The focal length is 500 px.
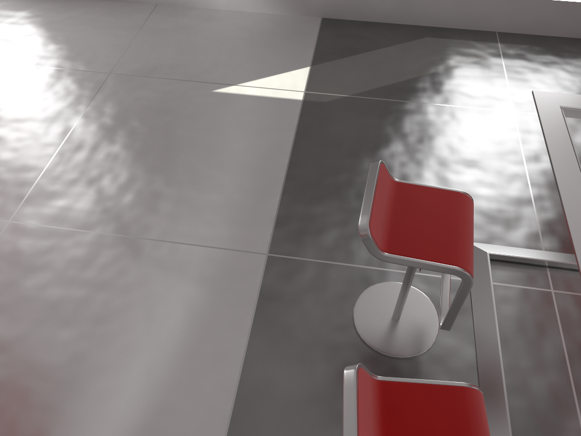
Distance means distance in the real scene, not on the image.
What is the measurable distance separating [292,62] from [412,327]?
2.38 metres

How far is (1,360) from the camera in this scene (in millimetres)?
2329

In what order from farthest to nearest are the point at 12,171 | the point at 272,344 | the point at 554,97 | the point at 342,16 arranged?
the point at 342,16, the point at 12,171, the point at 272,344, the point at 554,97

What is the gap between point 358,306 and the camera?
2.51 metres

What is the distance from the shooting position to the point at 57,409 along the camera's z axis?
2.18 meters

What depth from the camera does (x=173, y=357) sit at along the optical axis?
7.68ft

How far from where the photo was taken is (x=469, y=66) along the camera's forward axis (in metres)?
3.92

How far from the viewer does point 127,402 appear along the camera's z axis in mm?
2206

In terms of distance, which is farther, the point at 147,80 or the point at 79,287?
the point at 147,80

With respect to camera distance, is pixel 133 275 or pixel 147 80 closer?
pixel 133 275

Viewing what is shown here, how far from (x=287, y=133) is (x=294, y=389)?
1764 mm

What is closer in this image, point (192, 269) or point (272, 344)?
point (272, 344)

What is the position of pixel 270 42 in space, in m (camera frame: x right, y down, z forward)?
(-0.16, -1.44, 4.14)

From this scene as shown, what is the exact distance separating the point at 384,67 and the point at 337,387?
102 inches

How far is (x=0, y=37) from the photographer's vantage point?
4181 millimetres

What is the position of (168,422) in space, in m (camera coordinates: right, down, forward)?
(-0.52, 0.87, 2.15)

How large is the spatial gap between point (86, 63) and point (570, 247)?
3.62 m

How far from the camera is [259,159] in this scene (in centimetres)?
322

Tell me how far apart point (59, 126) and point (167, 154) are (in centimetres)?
83

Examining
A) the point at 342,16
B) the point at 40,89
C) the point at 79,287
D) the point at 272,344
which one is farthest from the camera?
the point at 342,16

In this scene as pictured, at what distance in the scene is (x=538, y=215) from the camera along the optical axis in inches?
115

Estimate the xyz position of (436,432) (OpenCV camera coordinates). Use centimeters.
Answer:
(41, 60, 141)

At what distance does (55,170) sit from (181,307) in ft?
4.43
